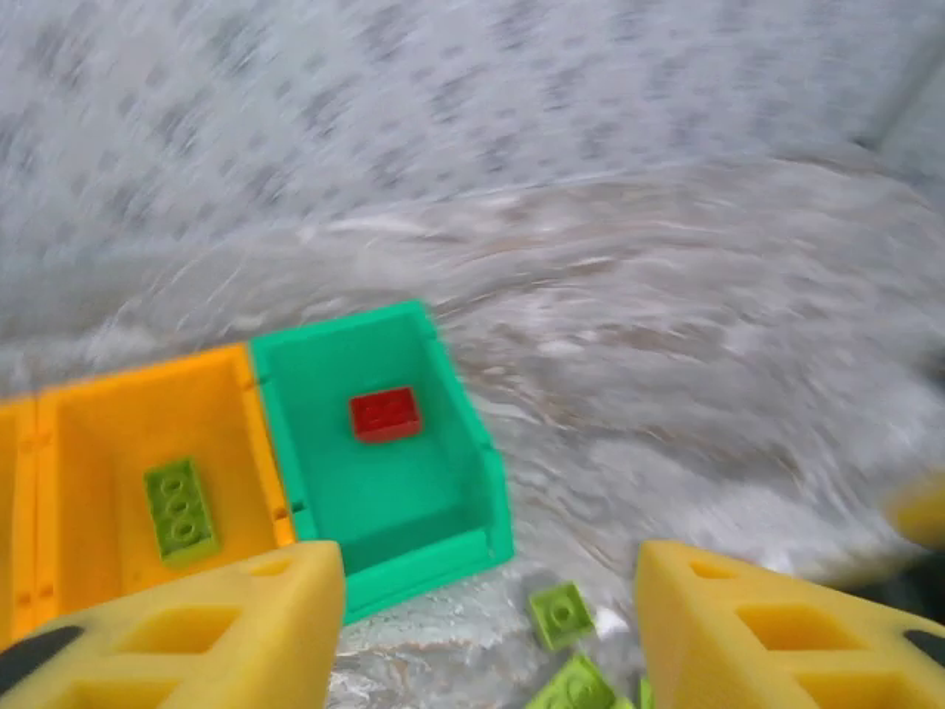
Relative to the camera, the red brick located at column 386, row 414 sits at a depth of 0.420 m.
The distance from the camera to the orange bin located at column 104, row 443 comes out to 0.383 m.
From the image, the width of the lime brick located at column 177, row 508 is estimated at 0.036 m.
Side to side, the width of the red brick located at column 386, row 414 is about 0.050 m.
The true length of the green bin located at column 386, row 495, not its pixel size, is 0.186 m.
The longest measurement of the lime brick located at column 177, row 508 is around 0.066 m.
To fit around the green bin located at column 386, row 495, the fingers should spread 0.119 m.
